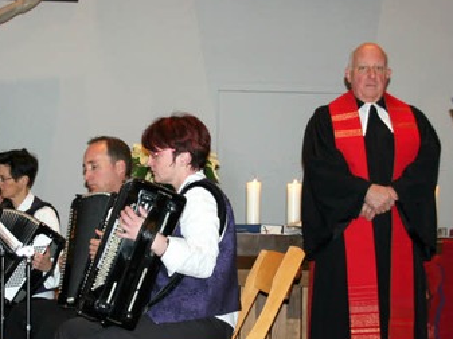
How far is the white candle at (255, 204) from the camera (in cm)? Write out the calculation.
Edges: (253, 178), (253, 224)
Actual size: about 29.8 cm
Size in pixels = 224 - 178 = 46 px
Focal length: about 980 px
Distance = focal length * actual size / size in pixels = 980 * 29.8 / 46 = 634.9 cm
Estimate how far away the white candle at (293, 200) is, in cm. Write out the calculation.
Edges: (294, 179), (294, 226)
Actual size: about 29.6 cm
Size in pixels = 226 - 179 = 47 px
Distance = focal length * actual size / size in pixels = 980 * 29.6 / 47 = 617.2 cm
